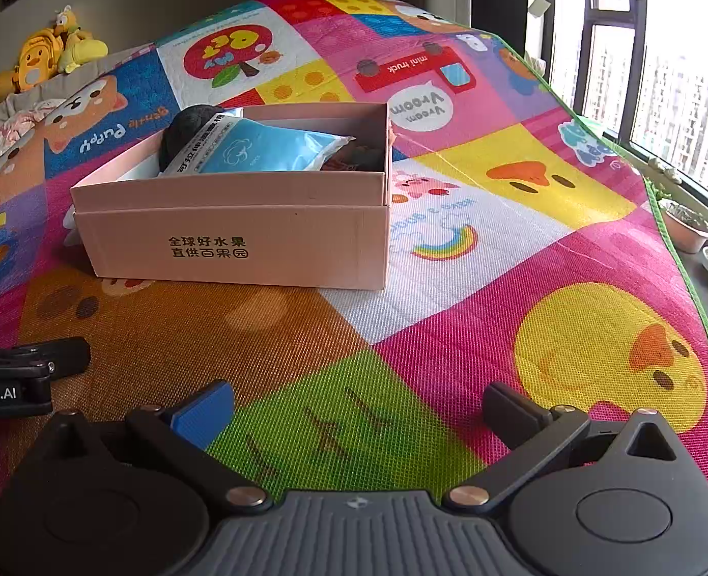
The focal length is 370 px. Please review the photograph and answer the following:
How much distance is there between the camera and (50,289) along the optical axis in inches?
8.54

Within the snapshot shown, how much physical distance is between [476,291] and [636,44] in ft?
9.273

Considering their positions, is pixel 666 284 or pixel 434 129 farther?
pixel 434 129

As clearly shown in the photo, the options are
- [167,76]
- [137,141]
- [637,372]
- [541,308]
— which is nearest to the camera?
[637,372]

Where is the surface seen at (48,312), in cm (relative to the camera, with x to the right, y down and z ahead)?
(-20.8, 1.5, 19.6)

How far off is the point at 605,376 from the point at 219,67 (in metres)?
0.541

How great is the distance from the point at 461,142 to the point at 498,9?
2.566 feet

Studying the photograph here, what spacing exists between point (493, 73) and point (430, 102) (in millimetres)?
128

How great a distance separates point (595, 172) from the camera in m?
0.399

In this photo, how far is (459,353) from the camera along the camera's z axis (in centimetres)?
17.4

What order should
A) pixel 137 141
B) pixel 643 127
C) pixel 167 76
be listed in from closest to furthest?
pixel 137 141 → pixel 167 76 → pixel 643 127

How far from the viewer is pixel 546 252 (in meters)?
0.236

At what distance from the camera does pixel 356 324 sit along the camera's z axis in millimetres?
191

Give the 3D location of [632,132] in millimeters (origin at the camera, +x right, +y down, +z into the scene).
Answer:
(1961, -1112, 1979)

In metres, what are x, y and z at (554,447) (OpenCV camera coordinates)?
(0.043, 0.034, 0.068)

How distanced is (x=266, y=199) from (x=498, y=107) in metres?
0.411

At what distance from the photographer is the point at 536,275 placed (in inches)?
8.61

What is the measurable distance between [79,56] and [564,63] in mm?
3482

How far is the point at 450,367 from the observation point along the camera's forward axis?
0.168 metres

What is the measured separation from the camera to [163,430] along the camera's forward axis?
0.252ft

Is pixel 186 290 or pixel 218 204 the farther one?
pixel 186 290

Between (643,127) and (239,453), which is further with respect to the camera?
(643,127)

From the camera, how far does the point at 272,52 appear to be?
1.447 ft
